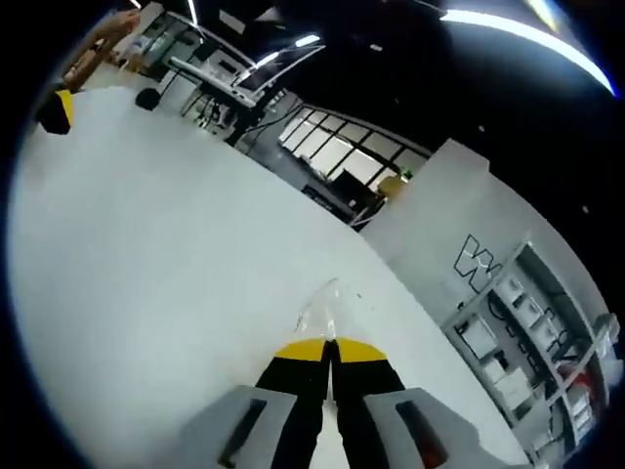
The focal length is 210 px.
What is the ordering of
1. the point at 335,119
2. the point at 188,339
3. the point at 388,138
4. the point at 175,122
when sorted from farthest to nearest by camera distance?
the point at 335,119, the point at 388,138, the point at 175,122, the point at 188,339

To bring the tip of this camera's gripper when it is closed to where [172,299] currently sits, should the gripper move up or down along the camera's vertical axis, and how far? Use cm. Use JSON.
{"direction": "up", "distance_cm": 2.2}

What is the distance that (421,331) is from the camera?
1.537ft

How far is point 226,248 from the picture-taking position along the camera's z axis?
176 mm

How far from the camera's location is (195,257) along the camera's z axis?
13.7 centimetres

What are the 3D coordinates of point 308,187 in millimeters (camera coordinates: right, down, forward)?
(-179, -606, 2164)

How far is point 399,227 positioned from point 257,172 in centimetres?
242.9

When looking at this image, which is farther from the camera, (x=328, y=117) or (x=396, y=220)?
(x=328, y=117)

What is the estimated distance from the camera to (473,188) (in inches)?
84.29

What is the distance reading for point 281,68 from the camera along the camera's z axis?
0.376 m

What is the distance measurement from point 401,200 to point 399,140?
181.7 cm

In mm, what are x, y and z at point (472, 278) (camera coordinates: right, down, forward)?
(1756, 426, 1972)

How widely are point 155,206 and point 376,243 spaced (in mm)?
2731

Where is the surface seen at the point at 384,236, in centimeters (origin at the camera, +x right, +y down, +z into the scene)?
(80.1, -8.4, 269.3)

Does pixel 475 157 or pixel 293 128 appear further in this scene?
pixel 293 128

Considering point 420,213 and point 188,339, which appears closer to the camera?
point 188,339

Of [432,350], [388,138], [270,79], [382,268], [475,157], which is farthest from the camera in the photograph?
[388,138]

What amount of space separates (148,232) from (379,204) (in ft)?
8.702

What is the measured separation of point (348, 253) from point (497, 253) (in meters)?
2.423

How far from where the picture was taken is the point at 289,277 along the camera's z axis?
225 mm

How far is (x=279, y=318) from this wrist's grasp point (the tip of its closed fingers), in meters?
0.060

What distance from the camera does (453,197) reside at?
7.459 feet

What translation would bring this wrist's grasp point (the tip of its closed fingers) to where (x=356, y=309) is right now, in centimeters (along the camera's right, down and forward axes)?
(3.7, 4.3, 16.6)

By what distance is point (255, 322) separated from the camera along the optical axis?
13.7 cm

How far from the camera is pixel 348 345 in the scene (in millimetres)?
96

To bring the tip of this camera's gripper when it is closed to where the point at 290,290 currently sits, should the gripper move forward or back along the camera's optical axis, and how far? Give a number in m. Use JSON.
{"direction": "forward", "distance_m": 0.079}

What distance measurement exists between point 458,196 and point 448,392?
8.653 ft
